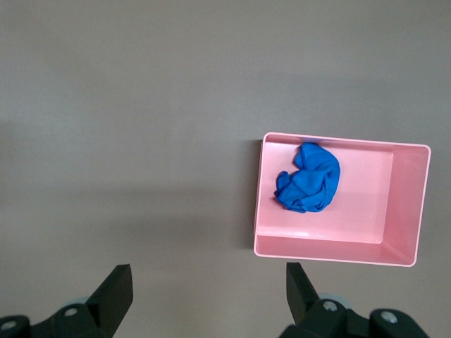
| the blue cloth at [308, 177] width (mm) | 99 |
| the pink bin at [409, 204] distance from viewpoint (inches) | 22.1 |
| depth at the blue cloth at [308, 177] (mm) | 585 |
